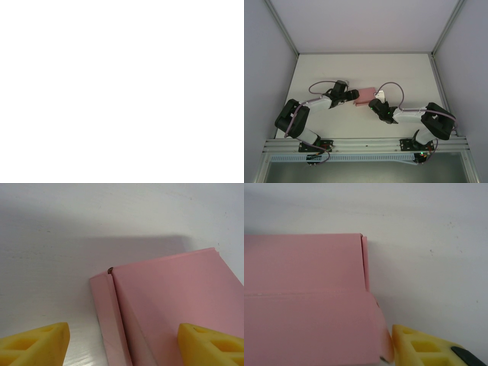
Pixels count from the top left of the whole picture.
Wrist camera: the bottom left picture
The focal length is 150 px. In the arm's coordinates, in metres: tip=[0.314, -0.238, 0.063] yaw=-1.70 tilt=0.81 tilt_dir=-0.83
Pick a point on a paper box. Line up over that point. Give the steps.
Paper box: pixel (172, 305)
Spot straight below the gripper: (116, 327)
Gap right in the image ≈ 0.034 m
Gap up in the image ≈ 0.013 m
Image right, in the arm's axes = (cos(yaw), sin(yaw)) = (cos(-1.70), sin(-1.70)) = (-0.129, -0.992)
Image up, in the arm's axes = (-sin(yaw), cos(yaw)) = (0.992, -0.129)
Move = gap right × image right + gap up × image up = 0.034 × (-0.129, -0.992) + 0.013 × (0.992, -0.129) = (0.009, -0.035) m
Target = tip + move = (0.314, -0.238) + (0.009, -0.035) = (0.323, -0.273) m
Length of the move = √(0.009² + (-0.035)²) = 0.036 m
Lined up before moving (within 0.02 m)? 0.036 ≥ 0.02, so no
